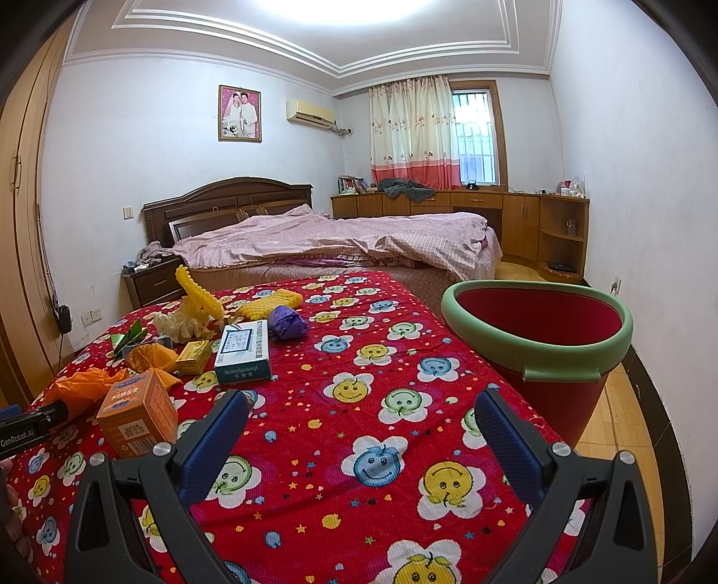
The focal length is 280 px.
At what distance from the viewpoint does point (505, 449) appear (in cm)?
7.6

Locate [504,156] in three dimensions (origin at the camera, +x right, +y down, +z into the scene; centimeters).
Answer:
(177.0, -192.0, 265.7)

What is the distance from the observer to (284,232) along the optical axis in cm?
214.0

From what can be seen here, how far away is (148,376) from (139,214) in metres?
2.245

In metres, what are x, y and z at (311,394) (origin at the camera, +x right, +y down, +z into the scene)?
(-0.037, 0.062, 0.201)

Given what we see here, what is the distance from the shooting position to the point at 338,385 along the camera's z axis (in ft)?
0.687

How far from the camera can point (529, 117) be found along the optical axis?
87.42 inches

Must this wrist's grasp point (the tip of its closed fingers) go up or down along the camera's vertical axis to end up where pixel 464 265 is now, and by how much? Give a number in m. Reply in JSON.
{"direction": "up", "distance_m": 0.187}

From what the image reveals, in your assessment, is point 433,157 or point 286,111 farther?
point 433,157

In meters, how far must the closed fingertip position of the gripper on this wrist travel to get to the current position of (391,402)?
0.064

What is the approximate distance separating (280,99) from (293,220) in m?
1.697

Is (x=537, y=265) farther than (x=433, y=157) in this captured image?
No

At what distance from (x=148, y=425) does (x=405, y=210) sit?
3427mm

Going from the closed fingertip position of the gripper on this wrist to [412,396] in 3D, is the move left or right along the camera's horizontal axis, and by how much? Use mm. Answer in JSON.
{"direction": "right", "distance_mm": 36}

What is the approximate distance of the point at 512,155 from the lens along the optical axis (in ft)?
8.458

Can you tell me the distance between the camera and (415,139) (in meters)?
3.050

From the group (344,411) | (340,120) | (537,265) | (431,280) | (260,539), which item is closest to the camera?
(260,539)

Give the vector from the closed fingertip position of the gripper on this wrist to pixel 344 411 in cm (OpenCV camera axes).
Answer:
(-1.2, 3.1, 5.2)

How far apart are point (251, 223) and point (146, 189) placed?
100.6cm

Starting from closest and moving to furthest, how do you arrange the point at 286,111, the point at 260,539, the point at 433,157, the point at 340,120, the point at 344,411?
the point at 260,539 → the point at 344,411 → the point at 286,111 → the point at 433,157 → the point at 340,120

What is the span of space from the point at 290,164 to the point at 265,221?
3.741ft

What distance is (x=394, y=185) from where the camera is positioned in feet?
10.639

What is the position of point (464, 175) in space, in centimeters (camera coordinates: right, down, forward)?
(136.0, -178.2, 309.4)

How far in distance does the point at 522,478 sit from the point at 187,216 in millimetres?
2533

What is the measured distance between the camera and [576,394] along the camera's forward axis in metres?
0.191

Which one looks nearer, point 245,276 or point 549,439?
point 549,439

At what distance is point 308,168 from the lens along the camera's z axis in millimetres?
3157
